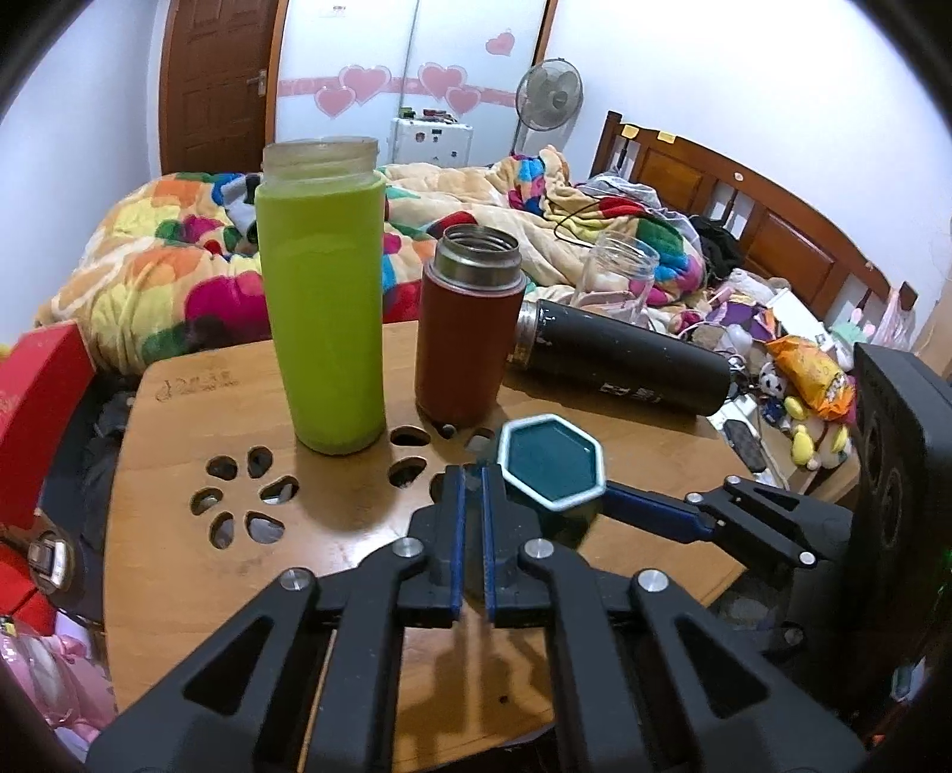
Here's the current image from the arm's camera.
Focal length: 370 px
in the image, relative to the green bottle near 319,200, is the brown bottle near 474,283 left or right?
right
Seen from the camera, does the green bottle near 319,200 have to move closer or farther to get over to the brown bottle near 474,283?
farther
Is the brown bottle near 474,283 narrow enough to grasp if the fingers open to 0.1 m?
Yes
